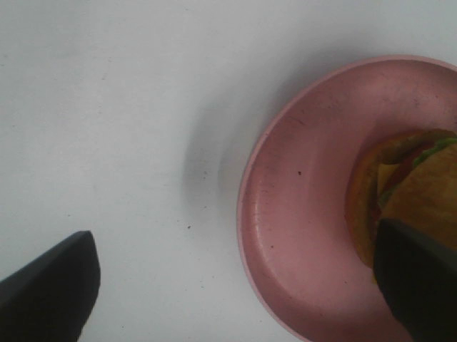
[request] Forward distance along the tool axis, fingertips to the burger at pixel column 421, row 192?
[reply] 6.6 cm.
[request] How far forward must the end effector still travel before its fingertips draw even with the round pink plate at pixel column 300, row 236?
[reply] 12.0 cm.
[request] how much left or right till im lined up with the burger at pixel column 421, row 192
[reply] Right by 10.2 cm.
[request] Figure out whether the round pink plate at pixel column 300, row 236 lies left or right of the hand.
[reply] Right.
